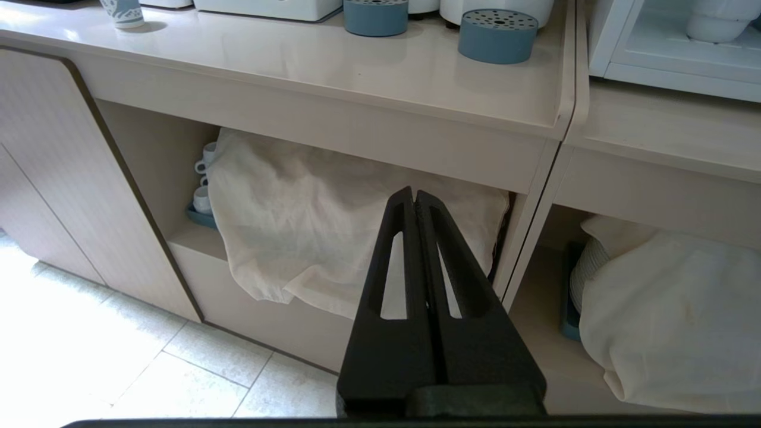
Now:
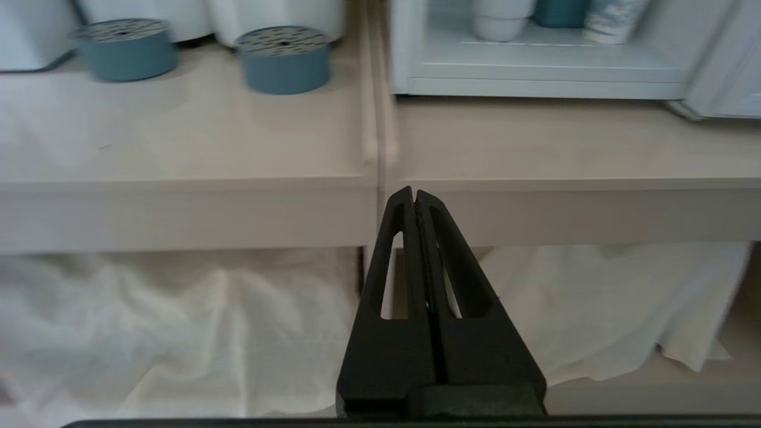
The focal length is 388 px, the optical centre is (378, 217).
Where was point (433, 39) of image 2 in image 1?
[641, 33]
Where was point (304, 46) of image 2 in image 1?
[517, 25]
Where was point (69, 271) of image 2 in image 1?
[281, 174]
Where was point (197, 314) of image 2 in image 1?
[360, 231]
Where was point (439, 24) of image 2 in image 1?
[650, 21]
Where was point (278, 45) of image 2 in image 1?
[495, 22]
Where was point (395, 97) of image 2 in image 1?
[589, 78]
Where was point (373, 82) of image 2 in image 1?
[573, 60]
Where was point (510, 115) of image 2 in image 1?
[702, 111]
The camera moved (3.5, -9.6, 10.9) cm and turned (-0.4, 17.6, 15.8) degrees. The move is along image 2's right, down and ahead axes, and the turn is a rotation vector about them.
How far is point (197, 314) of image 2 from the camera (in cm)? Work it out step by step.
In image 1: (360, 231)
Lens distortion: small
With the camera's turn undone = (360, 231) rotated by (0.4, -17.6, -15.8) degrees = (241, 251)
Shift in y = 251 − 314 = -63 px
Pixels from centre = 251 − 217 = 34 px
Depth = (focal length × move down − pixels from centre × move ahead) / shift = (388 × (-9.6) − 34 × 10.9) / (-63) = (-3724.8 − 370.6) / (-63) = -4095.4 / (-63) = 65.0 cm
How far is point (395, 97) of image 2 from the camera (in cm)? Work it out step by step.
In image 1: (589, 78)
Lens distortion: small
With the camera's turn undone = (589, 78) rotated by (0.4, -17.6, -15.8) degrees = (414, 56)
Shift in y = 56 − 97 = -41 px
Pixels from centre = 56 − 217 = -161 px
Depth = (focal length × move down − pixels from centre × move ahead) / shift = (388 × (-9.6) − (-161) × 10.9) / (-41) = (-3724.8 − (-1754.9)) / (-41) = -1969.9 / (-41) = 48.0 cm
